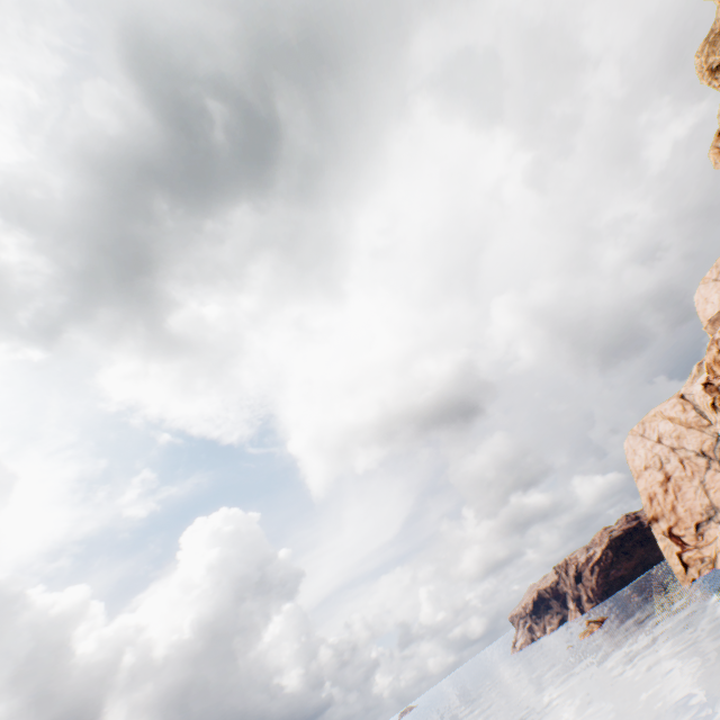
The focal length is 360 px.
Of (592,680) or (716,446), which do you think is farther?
(716,446)

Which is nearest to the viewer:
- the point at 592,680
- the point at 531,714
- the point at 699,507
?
the point at 592,680

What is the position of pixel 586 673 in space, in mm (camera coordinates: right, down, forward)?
(37525, 51865, 59594)

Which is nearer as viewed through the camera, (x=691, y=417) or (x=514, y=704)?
(x=514, y=704)

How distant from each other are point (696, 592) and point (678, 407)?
37.5 m

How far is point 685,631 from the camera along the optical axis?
47219 mm

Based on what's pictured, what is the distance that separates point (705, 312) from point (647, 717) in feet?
265

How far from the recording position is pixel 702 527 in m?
74.7

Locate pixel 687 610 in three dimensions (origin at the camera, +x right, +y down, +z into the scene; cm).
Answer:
(4962, 3787, 5447)

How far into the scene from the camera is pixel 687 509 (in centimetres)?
7750

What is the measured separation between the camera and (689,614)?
172 ft

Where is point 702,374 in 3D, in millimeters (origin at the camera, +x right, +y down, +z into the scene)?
(70713, 2903, 74312)

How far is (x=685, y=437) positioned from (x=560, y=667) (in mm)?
56142

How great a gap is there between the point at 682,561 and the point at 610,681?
36.9 meters

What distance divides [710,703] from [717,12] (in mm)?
54433

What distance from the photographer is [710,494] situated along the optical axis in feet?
242

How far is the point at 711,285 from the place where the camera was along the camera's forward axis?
79438mm

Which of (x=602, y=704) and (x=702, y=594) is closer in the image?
(x=602, y=704)

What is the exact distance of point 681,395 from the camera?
79.9 m

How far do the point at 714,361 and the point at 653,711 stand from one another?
52.9 m

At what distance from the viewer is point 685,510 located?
255 feet

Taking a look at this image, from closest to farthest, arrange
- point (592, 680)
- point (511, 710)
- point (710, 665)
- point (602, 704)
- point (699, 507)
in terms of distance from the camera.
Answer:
point (710, 665), point (602, 704), point (592, 680), point (511, 710), point (699, 507)

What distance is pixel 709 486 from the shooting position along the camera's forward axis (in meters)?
74.2
